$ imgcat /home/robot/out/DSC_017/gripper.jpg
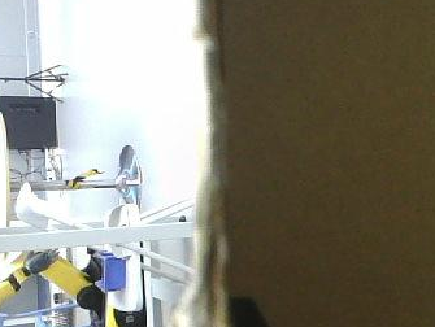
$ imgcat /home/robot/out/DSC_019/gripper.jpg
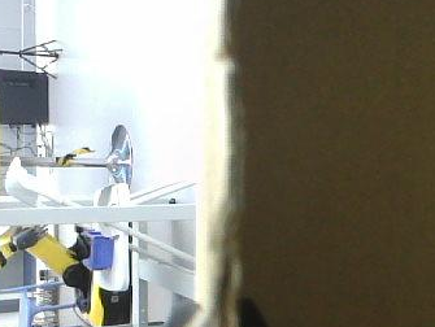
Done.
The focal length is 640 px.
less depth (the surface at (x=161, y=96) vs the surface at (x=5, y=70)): The surface at (x=161, y=96)
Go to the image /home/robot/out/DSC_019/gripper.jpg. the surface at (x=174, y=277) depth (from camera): 3.14 meters
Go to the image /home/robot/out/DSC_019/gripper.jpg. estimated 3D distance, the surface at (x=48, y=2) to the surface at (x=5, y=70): 0.66 meters
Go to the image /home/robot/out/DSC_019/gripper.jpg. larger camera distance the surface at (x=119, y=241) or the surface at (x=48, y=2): The surface at (x=48, y=2)
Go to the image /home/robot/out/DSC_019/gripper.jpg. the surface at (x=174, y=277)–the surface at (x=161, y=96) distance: 0.92 meters
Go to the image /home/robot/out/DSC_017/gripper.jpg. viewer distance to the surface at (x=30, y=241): 1.71 meters
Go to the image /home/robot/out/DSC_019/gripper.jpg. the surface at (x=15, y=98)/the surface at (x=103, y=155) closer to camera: The surface at (x=103, y=155)
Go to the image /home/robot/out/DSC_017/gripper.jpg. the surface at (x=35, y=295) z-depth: 4.76 meters
